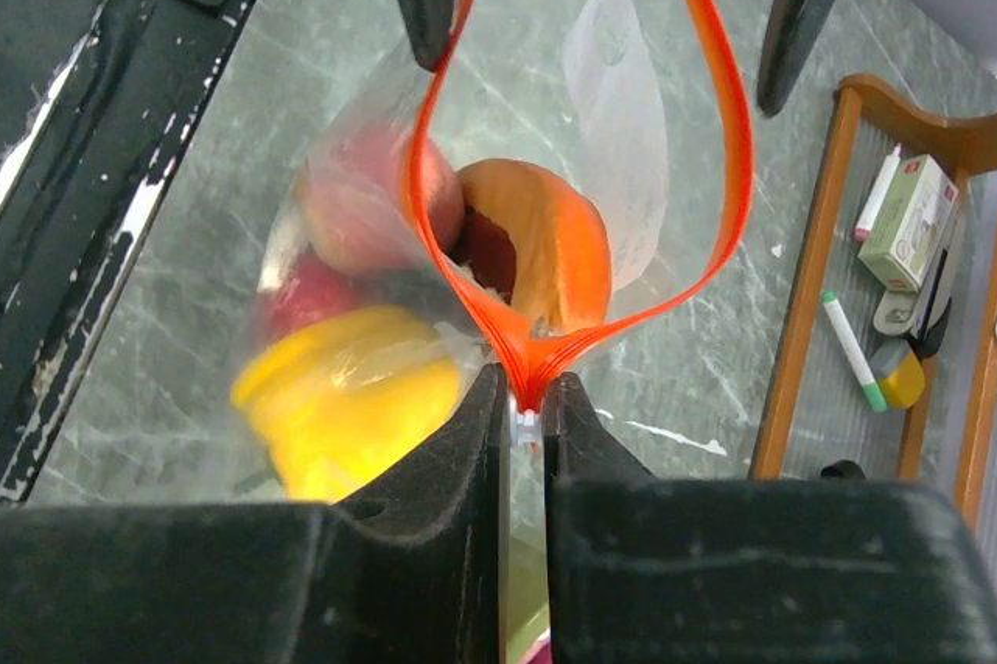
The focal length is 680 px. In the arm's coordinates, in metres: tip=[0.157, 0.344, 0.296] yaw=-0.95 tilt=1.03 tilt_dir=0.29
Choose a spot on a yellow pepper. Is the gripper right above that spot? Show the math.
Yellow pepper: pixel (346, 392)
Spot straight below the gripper: (323, 363)
Offset right in the image ≈ -0.016 m (measured parallel to the ground, though from here the point appears right of the landing spot)
Offset up in the image ≈ -0.008 m
Image right, in the arm's axes = (cos(yaw), sin(yaw)) = (cos(-0.95), sin(-0.95)) = (0.582, -0.813)
Image up, in the arm's axes = (-sin(yaw), cos(yaw)) = (0.813, 0.582)
Move = offset right × image right + offset up × image up = -0.016 × (0.582, -0.813) + (-0.008) × (0.813, 0.582) = (-0.016, 0.008) m
New position = tip + move = (0.157, 0.344) + (-0.016, 0.008) = (0.141, 0.352) m
Length of the move = √((-0.016)² + 0.008²) = 0.018 m
Lined up (within 0.02 m)? 0.018 < 0.02, so yes
